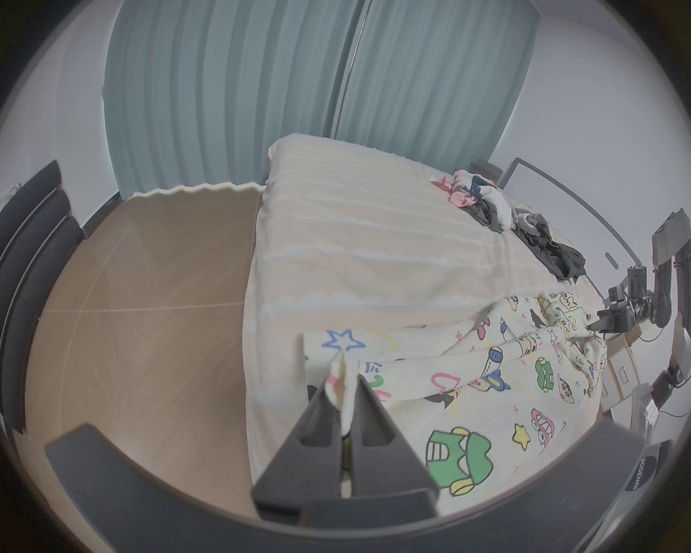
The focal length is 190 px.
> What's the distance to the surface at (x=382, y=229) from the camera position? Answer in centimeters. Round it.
29cm.
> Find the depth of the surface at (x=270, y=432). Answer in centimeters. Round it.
10cm.
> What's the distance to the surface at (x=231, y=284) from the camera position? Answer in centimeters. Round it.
64cm.
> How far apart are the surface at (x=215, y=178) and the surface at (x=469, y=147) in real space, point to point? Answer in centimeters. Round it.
226cm.
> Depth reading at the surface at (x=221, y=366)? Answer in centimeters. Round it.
44cm.
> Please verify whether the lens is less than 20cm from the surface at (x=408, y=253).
No.
